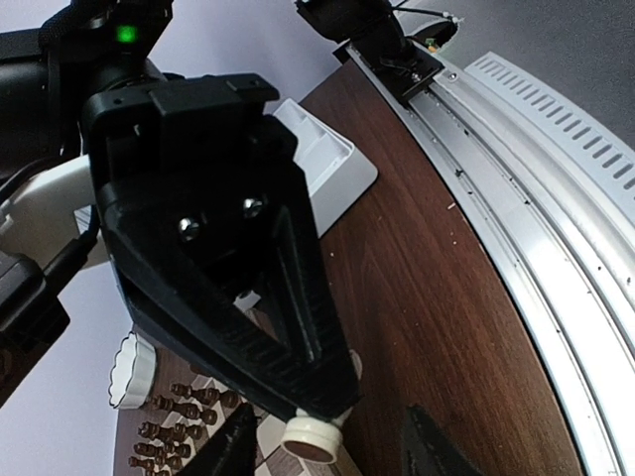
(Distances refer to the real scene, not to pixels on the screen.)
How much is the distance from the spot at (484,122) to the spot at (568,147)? around 8.1 cm
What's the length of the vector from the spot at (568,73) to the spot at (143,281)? around 32.4 cm
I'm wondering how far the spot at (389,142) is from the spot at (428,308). around 19.2 cm
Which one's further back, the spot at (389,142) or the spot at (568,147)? the spot at (389,142)
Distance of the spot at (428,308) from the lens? around 21.8 cm
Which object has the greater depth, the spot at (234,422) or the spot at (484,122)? the spot at (484,122)
